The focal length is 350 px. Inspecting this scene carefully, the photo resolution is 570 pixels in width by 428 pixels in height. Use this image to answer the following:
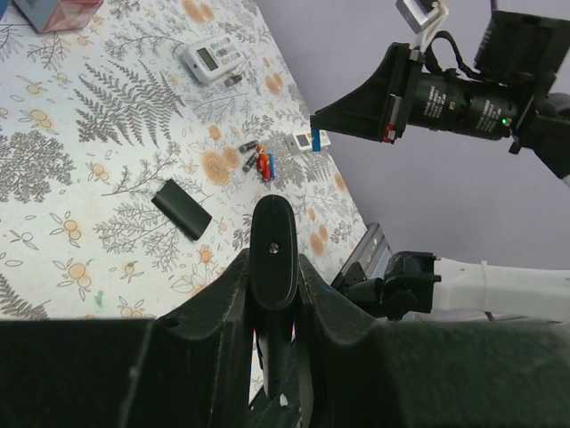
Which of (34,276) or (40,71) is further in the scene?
(40,71)

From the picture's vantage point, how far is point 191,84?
0.453 m

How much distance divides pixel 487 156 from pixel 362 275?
1.106ft

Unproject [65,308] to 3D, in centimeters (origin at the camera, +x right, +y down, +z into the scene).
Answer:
(-15.3, 6.6, 24.9)

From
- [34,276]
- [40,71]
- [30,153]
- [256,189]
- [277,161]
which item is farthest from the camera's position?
[277,161]

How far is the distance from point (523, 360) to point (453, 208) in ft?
2.559

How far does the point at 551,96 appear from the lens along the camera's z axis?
353 millimetres

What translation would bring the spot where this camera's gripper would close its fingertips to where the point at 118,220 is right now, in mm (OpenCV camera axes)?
(-139, -15, 157)

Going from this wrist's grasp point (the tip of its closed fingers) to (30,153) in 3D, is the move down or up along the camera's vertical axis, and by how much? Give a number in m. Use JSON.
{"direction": "up", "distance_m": 0.067}

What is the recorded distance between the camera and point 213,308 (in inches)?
3.31

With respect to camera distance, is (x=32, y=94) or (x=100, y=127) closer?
(x=32, y=94)

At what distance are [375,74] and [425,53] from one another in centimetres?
5.1

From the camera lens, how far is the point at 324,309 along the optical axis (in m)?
0.083

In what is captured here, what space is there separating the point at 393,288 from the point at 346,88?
1.459ft

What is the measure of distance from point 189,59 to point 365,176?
473 mm

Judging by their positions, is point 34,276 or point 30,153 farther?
point 30,153

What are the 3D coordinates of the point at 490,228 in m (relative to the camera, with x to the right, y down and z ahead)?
(0.437, 0.024, 0.713)

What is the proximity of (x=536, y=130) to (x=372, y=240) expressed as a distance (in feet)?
1.483

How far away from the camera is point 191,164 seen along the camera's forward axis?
40.3 cm

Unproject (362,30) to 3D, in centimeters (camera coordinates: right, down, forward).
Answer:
(16.8, -36.8, 68.5)

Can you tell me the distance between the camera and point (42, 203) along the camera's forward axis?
26.0 cm

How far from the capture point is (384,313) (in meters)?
0.511

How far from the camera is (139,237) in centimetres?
31.7

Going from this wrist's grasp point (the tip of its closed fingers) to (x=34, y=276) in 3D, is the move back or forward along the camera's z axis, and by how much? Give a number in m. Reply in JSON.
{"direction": "forward", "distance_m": 0.091}

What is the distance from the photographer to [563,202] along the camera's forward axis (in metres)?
0.644

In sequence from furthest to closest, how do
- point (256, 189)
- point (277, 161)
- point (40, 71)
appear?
1. point (277, 161)
2. point (256, 189)
3. point (40, 71)

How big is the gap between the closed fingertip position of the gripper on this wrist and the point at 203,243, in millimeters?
240
